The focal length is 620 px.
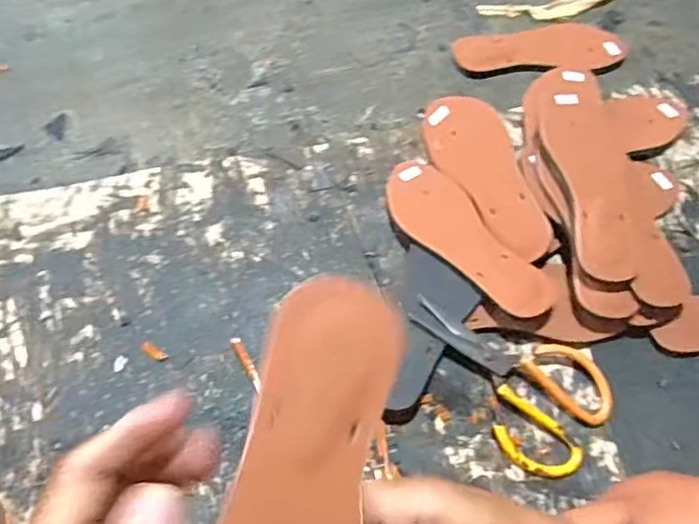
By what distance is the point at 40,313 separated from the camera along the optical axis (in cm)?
65.7

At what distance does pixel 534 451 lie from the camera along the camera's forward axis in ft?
2.036

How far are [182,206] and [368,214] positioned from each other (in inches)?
8.46

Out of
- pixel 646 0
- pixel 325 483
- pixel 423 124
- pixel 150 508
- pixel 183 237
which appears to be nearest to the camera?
pixel 150 508

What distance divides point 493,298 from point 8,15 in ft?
2.391

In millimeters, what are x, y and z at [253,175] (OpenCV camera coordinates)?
(-114, -103, 749)

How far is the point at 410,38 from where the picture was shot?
2.874ft

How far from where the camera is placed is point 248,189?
740 mm

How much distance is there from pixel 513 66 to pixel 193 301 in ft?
1.701

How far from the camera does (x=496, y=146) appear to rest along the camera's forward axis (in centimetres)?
72.9

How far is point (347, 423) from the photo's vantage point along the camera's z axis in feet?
1.019

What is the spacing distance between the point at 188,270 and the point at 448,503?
46.2cm

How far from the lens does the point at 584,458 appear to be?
603mm

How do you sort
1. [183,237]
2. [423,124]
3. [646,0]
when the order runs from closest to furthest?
1. [183,237]
2. [423,124]
3. [646,0]

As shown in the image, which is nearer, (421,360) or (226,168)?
(421,360)

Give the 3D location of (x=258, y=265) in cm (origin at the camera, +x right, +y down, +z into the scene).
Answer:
(-10.1, 0.4, 70.0)

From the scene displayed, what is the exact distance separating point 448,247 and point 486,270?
5.0 centimetres

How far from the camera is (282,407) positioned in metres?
0.305

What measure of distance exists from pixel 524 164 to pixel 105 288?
0.481 metres

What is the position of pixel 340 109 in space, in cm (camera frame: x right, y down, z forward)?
(-1.1, -19.7, 81.2)

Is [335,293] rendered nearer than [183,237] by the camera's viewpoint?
Yes

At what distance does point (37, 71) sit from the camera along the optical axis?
0.809 m

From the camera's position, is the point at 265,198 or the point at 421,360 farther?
the point at 265,198
